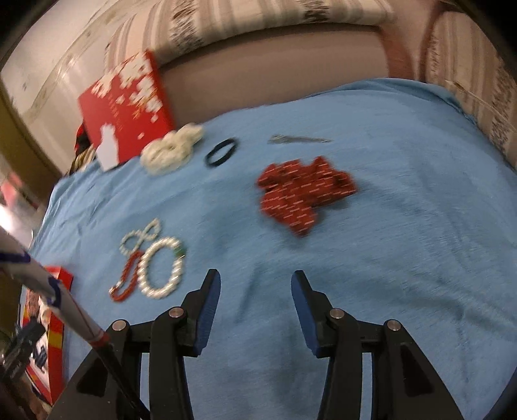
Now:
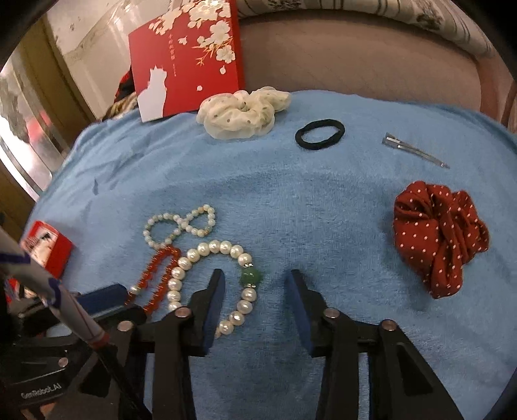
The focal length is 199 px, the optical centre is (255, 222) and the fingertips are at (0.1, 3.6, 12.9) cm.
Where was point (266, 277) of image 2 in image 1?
[189, 249]
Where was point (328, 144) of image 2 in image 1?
[226, 158]
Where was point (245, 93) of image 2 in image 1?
[172, 133]
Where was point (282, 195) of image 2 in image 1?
[196, 201]
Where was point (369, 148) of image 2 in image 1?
[258, 150]
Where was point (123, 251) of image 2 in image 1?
[109, 265]
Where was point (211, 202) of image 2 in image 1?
[157, 217]
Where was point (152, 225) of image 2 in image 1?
[125, 241]
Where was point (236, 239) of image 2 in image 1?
[172, 234]
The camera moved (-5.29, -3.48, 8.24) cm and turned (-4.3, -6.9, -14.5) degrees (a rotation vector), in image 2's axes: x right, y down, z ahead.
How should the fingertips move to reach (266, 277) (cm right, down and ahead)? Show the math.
In image 1: (189, 249)
Lens distortion: small
Corrected for the turn = (189, 249) rotated by (4.3, 6.9, 14.5) degrees = (212, 220)
Parallax in y = 220 - 277 = -57 px
Pixels from centre = 220 - 222 = -2 px
Depth = (focal length * move down - pixels from centre * move ahead) / parallax = (199 * (-3.48) - (-2) * 8.24) / (-57) = (-692.52 - (-16.48)) / (-57) = -676.04 / (-57) = 11.9 cm
Right of the camera = (x - centre x) * depth / focal length = (266 - 255) * 11.9 / 199 = 0.7 cm
Down from the camera = (y - centre y) * depth / focal length = (277 - 222) * 11.9 / 199 = 3.3 cm
From the fingertips = (right, down, depth) - fingertips = (0.7, 3.3, 11.9) - (0.1, 3.6, 12.9) = (0.6, -0.3, -1.0) cm
If I closed now, would that point be between the fingertips? yes
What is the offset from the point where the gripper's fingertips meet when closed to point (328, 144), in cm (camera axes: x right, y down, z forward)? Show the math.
In image 1: (226, 158)
Lens distortion: too large to triangulate
Depth ≈ 16.9 cm
Right of the camera ≈ 6.9 cm
Down from the camera ≈ -7.4 cm
From the fingertips = (right, down, depth) - fingertips = (6.9, -7.4, 16.9) - (0.1, 3.6, 12.9) = (6.8, -11.0, 4.0) cm
If I closed now, would that point be between the fingertips? no
